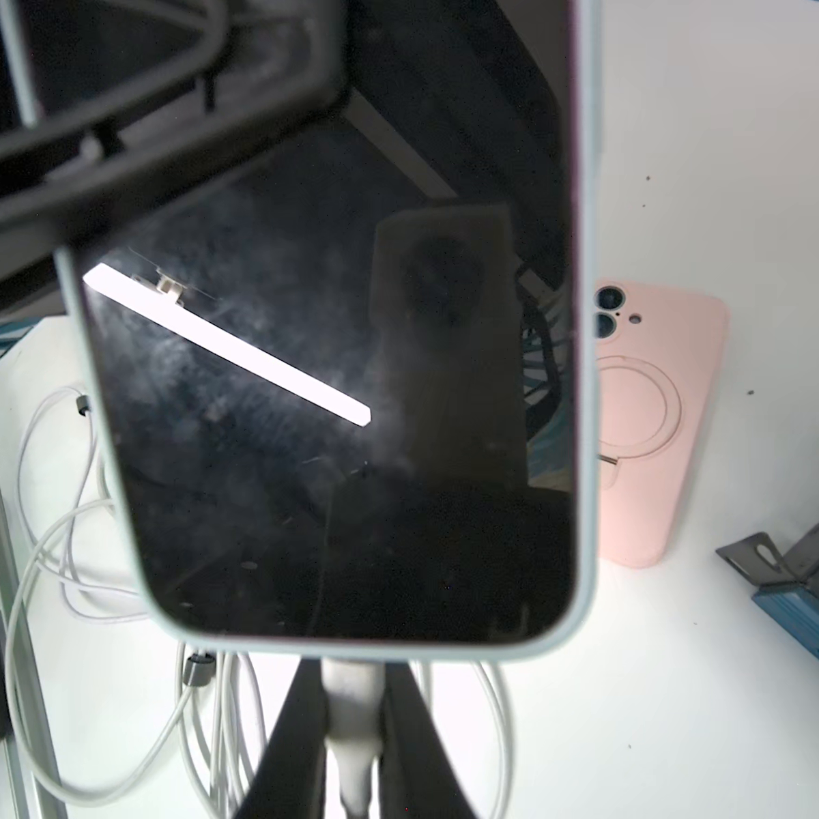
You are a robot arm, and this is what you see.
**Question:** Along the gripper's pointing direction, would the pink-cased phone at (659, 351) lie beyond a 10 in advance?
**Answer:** No.

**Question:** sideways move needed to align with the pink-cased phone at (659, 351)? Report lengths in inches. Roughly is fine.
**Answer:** 7 right

